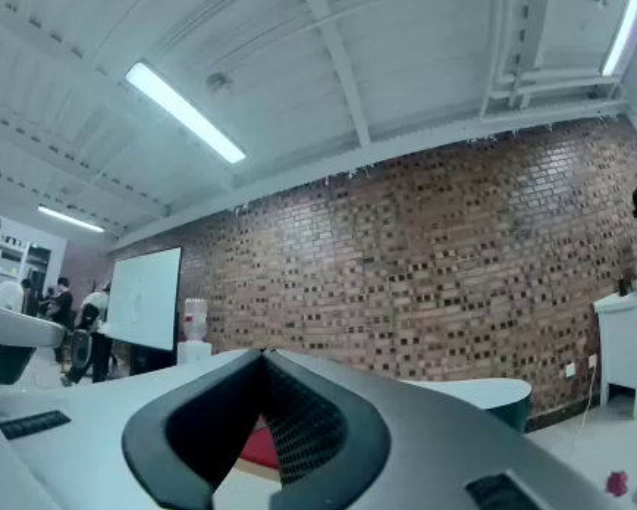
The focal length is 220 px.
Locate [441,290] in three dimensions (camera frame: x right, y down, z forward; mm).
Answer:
(1042, 303, 1848)

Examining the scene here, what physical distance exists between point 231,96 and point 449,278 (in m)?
2.57

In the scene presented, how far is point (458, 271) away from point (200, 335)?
8.654 feet

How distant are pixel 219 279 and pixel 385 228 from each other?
1.99 meters

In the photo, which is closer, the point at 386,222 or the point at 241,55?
the point at 241,55

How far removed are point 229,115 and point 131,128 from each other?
119.6 centimetres

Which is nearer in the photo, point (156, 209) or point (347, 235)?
point (347, 235)

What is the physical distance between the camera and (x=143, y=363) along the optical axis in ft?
6.88

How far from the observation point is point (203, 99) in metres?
1.65

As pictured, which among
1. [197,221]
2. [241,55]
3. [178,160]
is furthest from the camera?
[197,221]

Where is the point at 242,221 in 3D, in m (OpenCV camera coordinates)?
(-0.956, -0.429, 2.682)

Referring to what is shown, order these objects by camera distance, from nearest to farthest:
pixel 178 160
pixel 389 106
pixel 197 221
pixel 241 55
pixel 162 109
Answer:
pixel 241 55
pixel 162 109
pixel 389 106
pixel 178 160
pixel 197 221

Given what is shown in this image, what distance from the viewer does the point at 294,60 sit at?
4.978 feet

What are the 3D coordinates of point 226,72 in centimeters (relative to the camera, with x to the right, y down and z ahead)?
(-67.8, -149.2, 135.5)

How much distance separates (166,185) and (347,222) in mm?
2757

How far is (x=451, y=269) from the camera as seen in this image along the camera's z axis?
185.8cm

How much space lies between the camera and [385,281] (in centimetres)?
201.0

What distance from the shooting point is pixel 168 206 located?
3326mm

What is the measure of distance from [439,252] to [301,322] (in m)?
1.41

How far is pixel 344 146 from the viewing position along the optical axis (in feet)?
8.52

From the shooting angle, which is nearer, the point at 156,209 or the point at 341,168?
the point at 341,168

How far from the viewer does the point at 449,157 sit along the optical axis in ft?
6.78

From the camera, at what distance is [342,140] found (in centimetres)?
257.0
